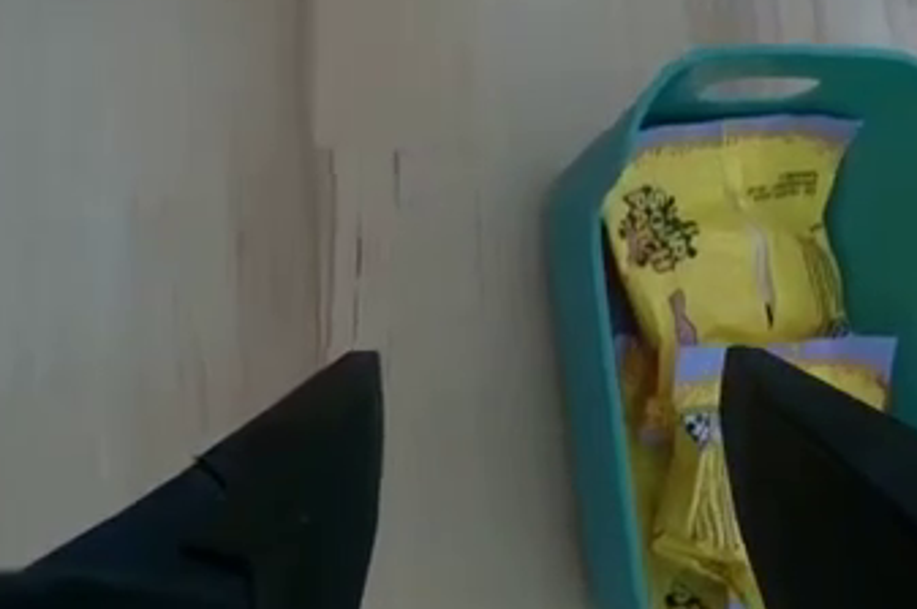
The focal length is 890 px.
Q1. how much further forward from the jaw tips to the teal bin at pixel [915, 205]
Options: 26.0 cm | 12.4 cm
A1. 12.4 cm

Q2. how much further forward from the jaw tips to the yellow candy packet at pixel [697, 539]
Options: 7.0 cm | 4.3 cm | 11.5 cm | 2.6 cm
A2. 7.0 cm

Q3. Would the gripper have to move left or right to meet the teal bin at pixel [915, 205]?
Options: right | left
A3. right

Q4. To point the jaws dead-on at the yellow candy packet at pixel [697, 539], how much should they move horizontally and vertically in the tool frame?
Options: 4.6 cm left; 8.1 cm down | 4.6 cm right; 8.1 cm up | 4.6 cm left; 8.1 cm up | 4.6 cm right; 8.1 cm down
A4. 4.6 cm right; 8.1 cm down

